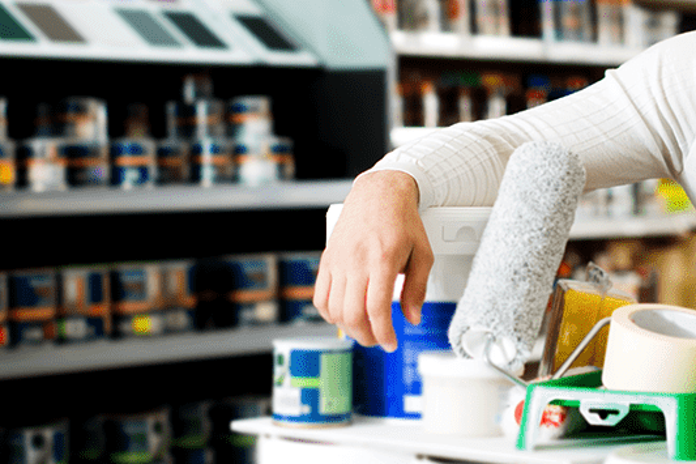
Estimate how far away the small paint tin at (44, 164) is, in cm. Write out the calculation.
Edge pixels: (43, 136), (43, 192)
True span ≈ 11.8 cm
Apparent span = 192 - 136 = 56 px
Focal length ≈ 1300 px
Depth = focal length * true span / apparent span = 1300 * 11.8 / 56 = 273.9 cm
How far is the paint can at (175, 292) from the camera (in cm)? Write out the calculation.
Edge pixels: (177, 260), (180, 332)
True span ≈ 16.4 cm
Apparent span = sqrt((180 - 177)^2 + (332 - 260)^2) = 72 px
Depth = focal length * true span / apparent span = 1300 * 16.4 / 72 = 296.1 cm
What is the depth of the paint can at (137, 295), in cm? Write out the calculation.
Edge pixels: (137, 262), (137, 336)
True span ≈ 16.4 cm
Apparent span = 336 - 262 = 74 px
Depth = focal length * true span / apparent span = 1300 * 16.4 / 74 = 288.1 cm
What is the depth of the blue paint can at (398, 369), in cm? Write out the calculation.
Edge pixels: (397, 301), (397, 418)
True span ≈ 13.0 cm
Apparent span = 418 - 301 = 117 px
Depth = focal length * true span / apparent span = 1300 * 13.0 / 117 = 144.4 cm
